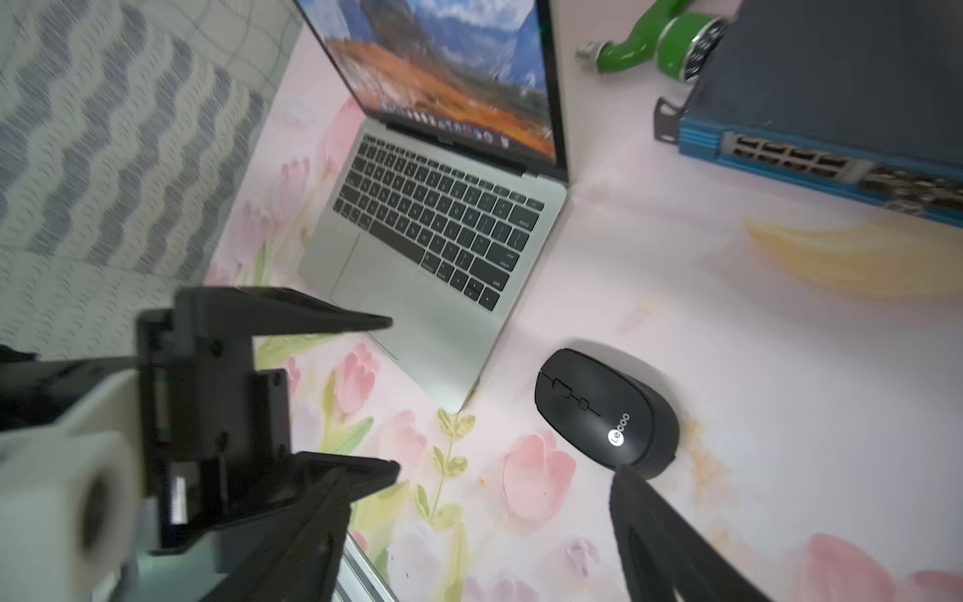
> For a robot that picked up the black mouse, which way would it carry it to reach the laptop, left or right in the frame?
left
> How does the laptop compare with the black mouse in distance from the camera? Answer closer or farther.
farther
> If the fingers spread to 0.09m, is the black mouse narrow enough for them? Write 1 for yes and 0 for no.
1
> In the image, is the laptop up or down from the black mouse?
up
